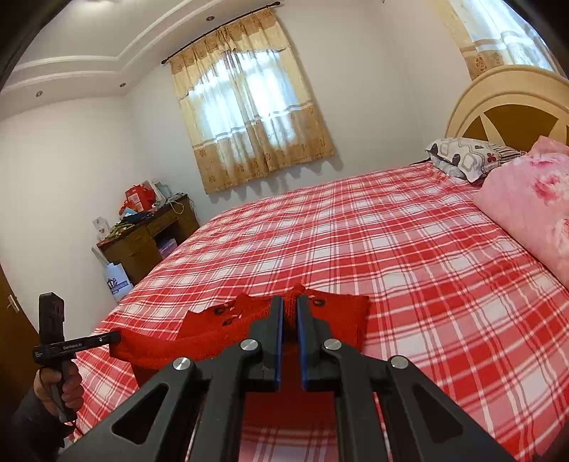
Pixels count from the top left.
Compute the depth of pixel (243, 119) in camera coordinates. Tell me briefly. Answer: Roughly 1920 millimetres.
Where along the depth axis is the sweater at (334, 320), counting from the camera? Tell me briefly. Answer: Looks like 365 millimetres.
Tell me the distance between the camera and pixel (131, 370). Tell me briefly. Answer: About 369 millimetres.
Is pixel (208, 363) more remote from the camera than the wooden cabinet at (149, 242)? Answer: No.
